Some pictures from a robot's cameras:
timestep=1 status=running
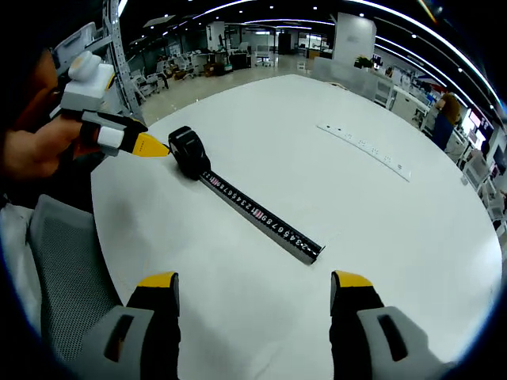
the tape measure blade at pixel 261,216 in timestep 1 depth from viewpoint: 235 mm.
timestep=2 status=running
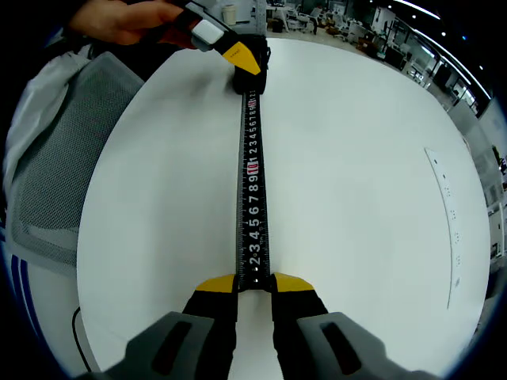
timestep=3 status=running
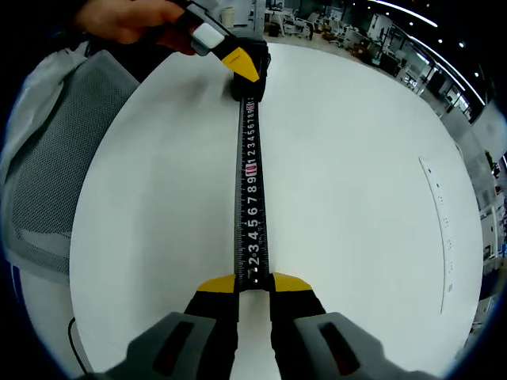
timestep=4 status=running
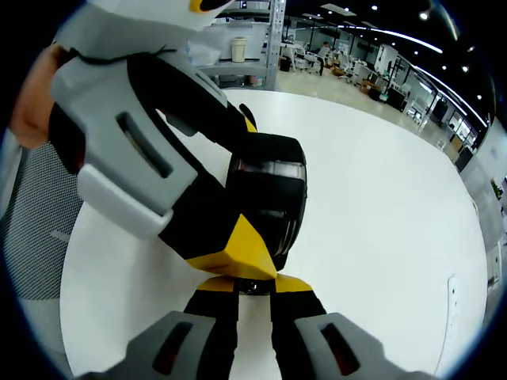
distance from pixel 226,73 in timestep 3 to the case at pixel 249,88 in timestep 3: 122 mm.
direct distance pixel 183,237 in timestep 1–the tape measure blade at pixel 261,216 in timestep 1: 120 mm.
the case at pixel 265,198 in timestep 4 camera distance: 80 mm.
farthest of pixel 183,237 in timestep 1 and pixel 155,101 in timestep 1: Pixel 155,101 in timestep 1.
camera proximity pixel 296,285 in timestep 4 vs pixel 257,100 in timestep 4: Pixel 296,285 in timestep 4.
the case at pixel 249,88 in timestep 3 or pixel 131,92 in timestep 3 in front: The case at pixel 249,88 in timestep 3.
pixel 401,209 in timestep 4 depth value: 177 mm.
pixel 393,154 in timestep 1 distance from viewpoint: 364 mm.
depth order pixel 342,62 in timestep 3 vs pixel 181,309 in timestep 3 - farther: Pixel 342,62 in timestep 3.
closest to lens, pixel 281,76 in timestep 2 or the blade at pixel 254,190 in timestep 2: The blade at pixel 254,190 in timestep 2.
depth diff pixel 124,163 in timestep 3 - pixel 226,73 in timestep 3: -87 mm.
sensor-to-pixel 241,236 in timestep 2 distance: 124 mm.
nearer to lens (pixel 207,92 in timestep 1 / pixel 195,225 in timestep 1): Pixel 195,225 in timestep 1.
